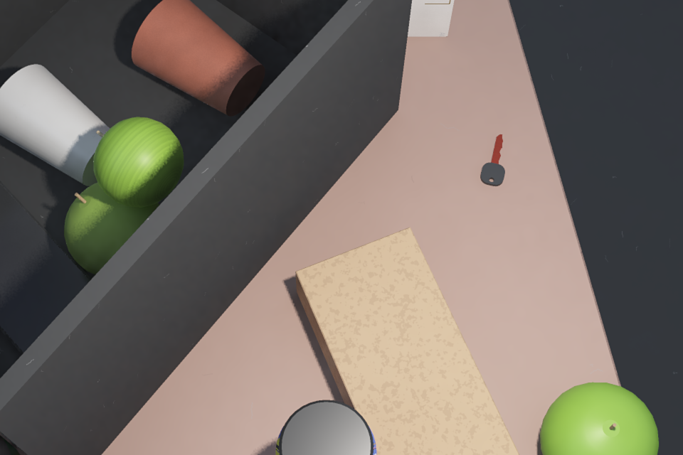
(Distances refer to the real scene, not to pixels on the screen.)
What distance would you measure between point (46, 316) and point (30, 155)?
143 millimetres

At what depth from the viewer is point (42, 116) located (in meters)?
0.89

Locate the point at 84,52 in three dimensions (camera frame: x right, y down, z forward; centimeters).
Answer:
(-21.8, -14.9, 97.9)

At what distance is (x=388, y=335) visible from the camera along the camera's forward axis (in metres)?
0.84

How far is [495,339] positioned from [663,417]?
0.81 meters

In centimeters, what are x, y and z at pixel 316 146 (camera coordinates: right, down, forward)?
(-1.8, -5.9, 83.5)

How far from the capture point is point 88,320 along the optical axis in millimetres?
670

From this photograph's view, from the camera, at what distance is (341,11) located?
0.74 meters

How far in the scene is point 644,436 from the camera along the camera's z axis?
792mm

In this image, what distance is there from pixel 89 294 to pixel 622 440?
14.67 inches

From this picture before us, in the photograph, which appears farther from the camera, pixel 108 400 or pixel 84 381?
pixel 108 400

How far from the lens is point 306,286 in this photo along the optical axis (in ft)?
2.80

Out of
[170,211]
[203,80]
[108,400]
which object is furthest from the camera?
[203,80]

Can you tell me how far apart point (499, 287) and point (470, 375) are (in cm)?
10.2

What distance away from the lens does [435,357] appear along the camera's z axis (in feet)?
2.74

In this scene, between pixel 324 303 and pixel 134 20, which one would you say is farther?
pixel 134 20

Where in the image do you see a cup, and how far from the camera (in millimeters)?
[50,122], 887 millimeters

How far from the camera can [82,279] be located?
892 millimetres
